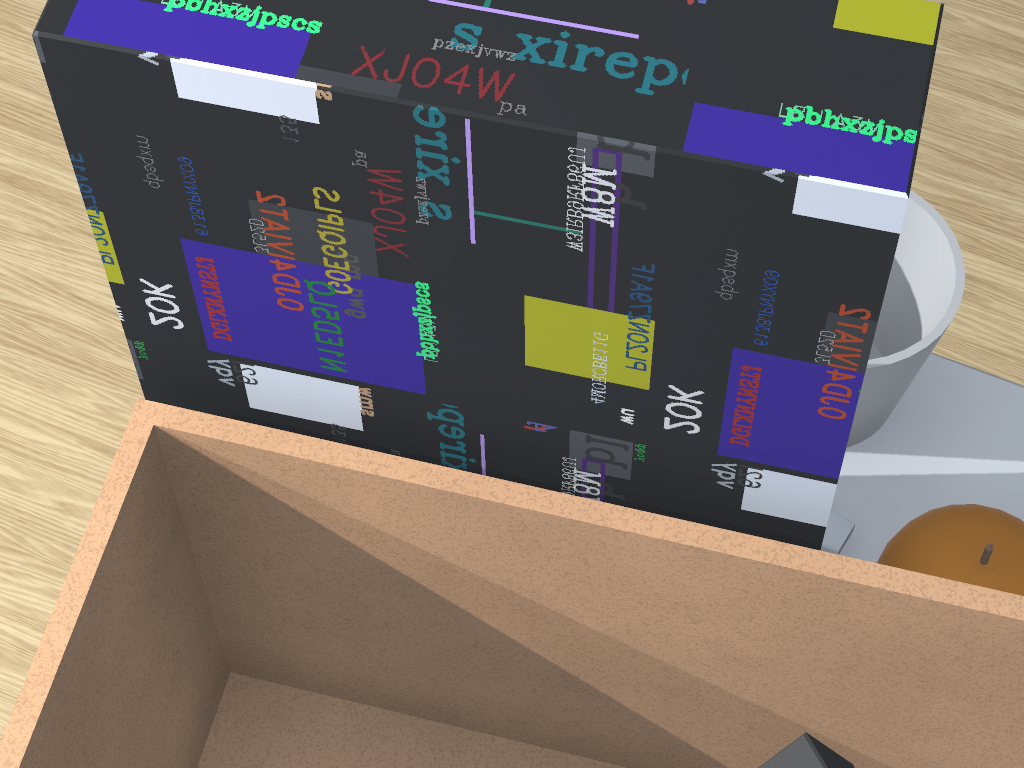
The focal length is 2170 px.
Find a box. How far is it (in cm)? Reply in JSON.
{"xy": [510, 227], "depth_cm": 49.0}
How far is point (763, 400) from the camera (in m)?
0.53
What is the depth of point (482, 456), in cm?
58.7
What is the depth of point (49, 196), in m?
1.81
